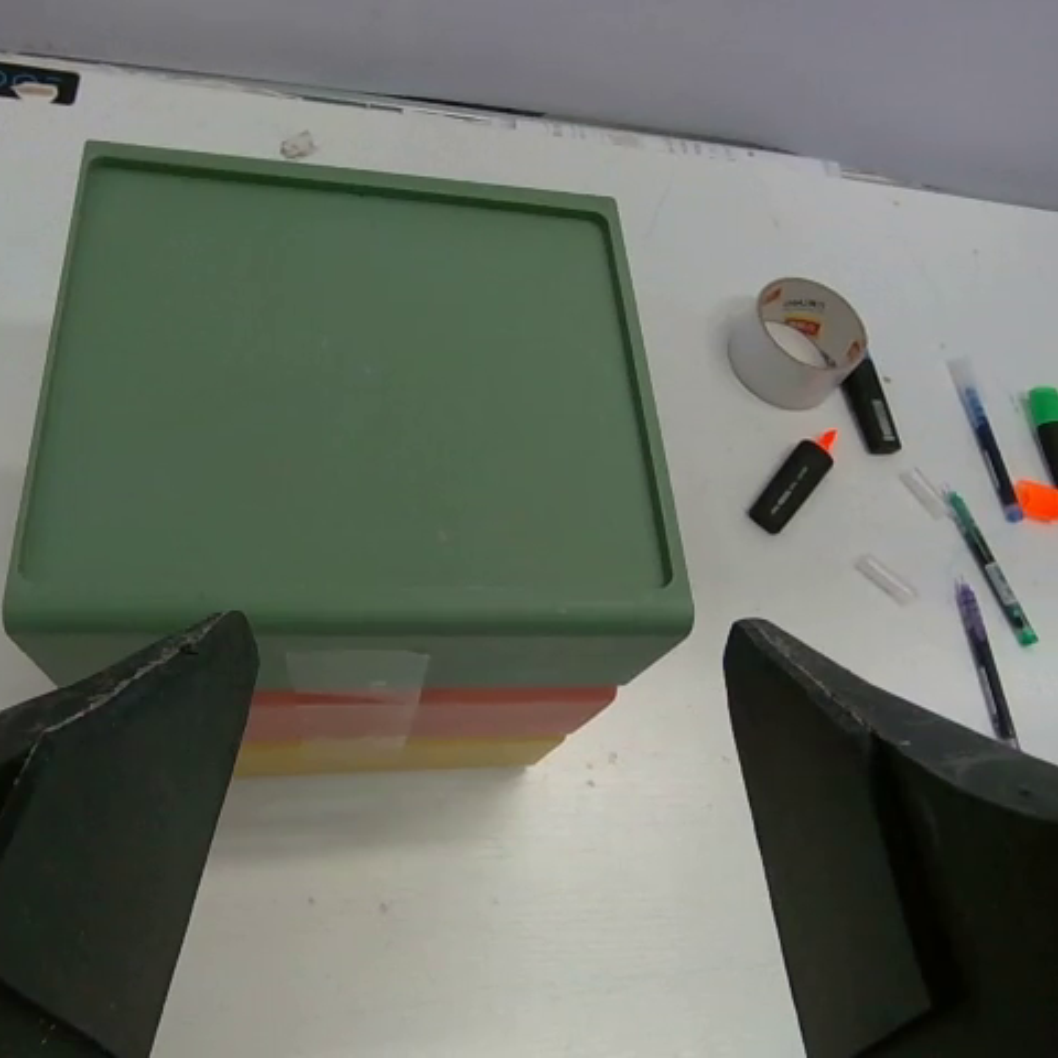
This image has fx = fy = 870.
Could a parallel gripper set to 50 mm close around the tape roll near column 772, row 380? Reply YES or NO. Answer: NO.
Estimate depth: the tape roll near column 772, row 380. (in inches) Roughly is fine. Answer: About 24 in.
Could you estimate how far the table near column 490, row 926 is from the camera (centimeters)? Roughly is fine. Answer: About 42 cm.
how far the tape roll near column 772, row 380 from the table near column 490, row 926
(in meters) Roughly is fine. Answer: About 0.40 m.
